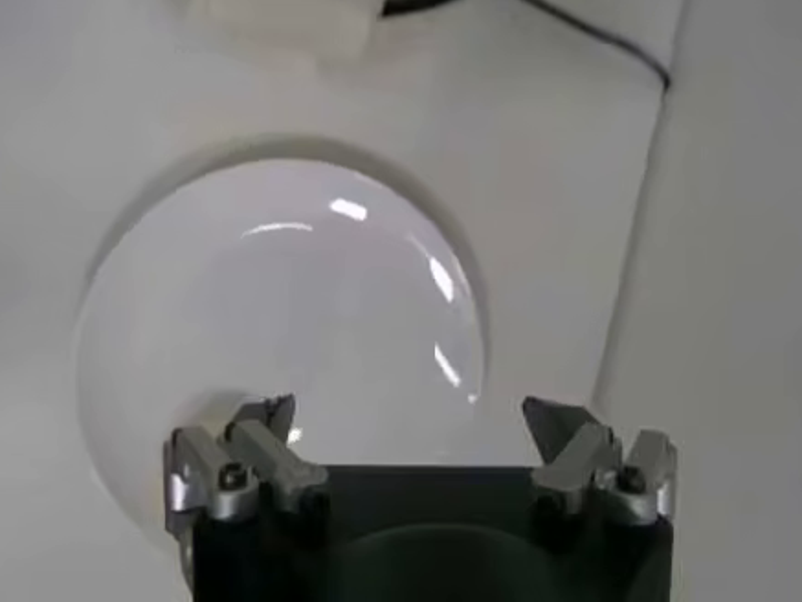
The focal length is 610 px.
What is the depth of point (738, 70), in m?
0.502
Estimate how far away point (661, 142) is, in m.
0.564
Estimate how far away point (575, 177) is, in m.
0.546
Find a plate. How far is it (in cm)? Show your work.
Pixel: (279, 287)
Edges: (79, 395), (466, 274)
Size in pixels = sqrt((466 - 79)**2 + (395 - 274)**2) = 405 px
Real size ~ 30.4 cm
Distance from the camera = focal length * real size / size in pixels = 610 * 30.4 / 405 = 45.8 cm
